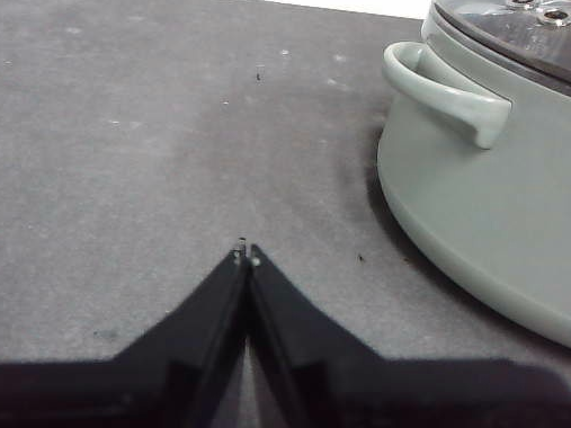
1. Which way is the steamer located at (x=498, y=151) from the fingertips, left or right, and how far, in inches? Round it. Count right as positive.
5
2. In the direction the gripper is pointing, how far off is the steamer located at (x=498, y=151), in inches? Round it.
4
